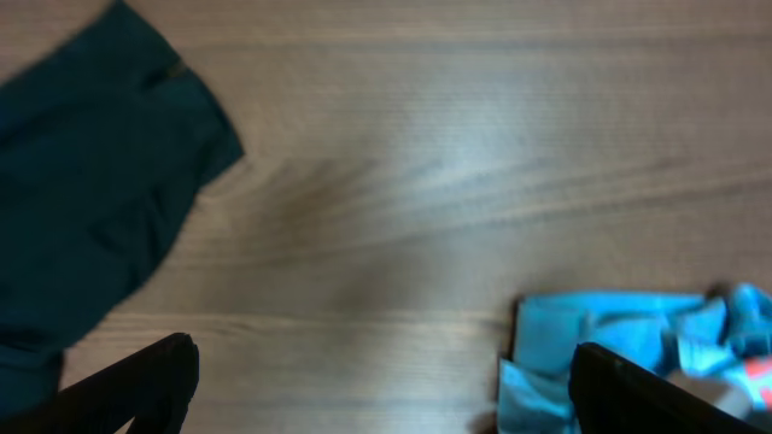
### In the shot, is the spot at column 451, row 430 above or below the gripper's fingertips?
Below.

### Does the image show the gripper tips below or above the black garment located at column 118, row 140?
Below.

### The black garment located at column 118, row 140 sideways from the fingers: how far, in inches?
7.7 in left.

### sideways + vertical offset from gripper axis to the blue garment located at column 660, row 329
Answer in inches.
8.0 in right, then 5.1 in down.

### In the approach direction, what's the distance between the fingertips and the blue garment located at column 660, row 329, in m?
Approximately 0.152 m.

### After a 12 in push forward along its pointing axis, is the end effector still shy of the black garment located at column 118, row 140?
No.

